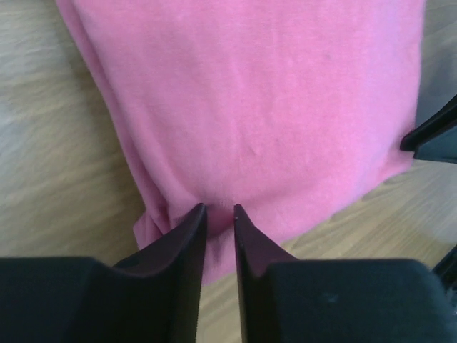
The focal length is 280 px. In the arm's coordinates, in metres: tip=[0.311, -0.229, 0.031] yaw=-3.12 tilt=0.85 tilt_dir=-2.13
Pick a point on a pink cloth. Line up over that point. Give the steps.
Pink cloth: pixel (272, 106)
Where the gripper would land: (212, 202)
Offset right in the picture: about 0.044 m
Offset up in the picture: about 0.052 m
Picture right, in the arm's axes = (cos(yaw), sin(yaw)) = (cos(-3.12), sin(-3.12)) = (-1.000, -0.022)
Picture up, in the arm's axes = (-sin(yaw), cos(yaw)) = (0.022, -1.000)
Move = offset right * picture right + offset up * picture up = 0.044 * (-1.000, -0.022) + 0.052 * (0.022, -1.000) = (-0.043, -0.053) m
New position = tip + move = (0.311, -0.229) + (-0.043, -0.053) = (0.268, -0.282) m
Distance to move = sqrt((-0.043)^2 + (-0.053)^2) = 0.068 m
Lined up to begin with (within 0.02 m)? 0.068 >= 0.02, so no
